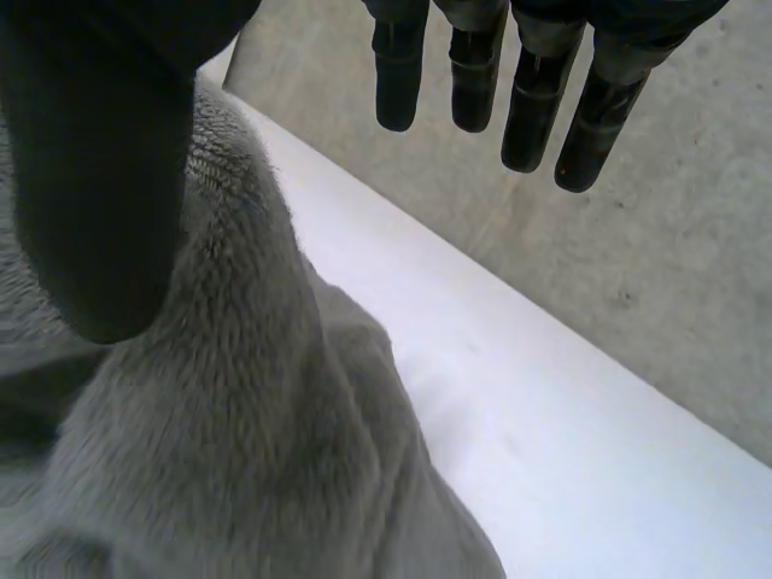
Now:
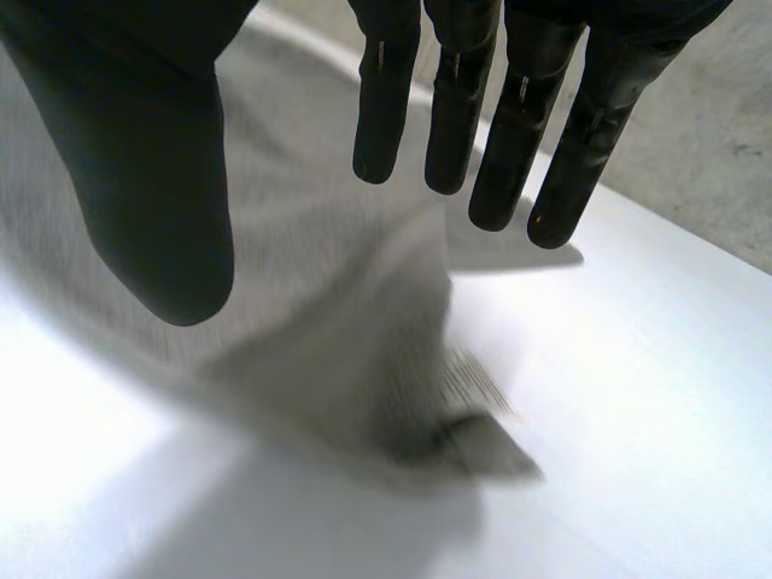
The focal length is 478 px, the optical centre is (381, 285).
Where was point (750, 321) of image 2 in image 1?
out of view
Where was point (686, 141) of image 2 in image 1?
[748, 363]
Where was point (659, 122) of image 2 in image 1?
[719, 339]
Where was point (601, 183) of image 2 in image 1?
[654, 387]
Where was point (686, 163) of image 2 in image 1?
[748, 384]
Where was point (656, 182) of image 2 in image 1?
[714, 397]
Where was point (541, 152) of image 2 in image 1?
[592, 345]
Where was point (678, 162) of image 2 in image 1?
[738, 381]
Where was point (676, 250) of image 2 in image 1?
[744, 485]
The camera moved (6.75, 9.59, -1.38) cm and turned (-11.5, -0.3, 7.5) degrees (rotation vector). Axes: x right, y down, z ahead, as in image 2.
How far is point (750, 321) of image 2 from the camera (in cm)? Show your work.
Match in image 1: out of view, so can't triangulate
Depth by eye ≈ 44.7 cm
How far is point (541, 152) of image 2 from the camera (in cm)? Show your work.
Match in image 1: (592, 345)
Lens distortion: small
Without the rotation = (592, 345) rotated by (11.5, 0.3, -7.5) degrees = (595, 221)
Disparity in y = 221 - 152 = 69 px
Pixels from centre = 221 - 285 = -64 px
Depth = (focal length · move down - pixels from centre · move ahead) / disparity = (478 · 9.59 - (-64) · (-1.38)) / 69 = (4584.02 - 88.32) / 69 = 4495.7 / 69 = 65.2 cm
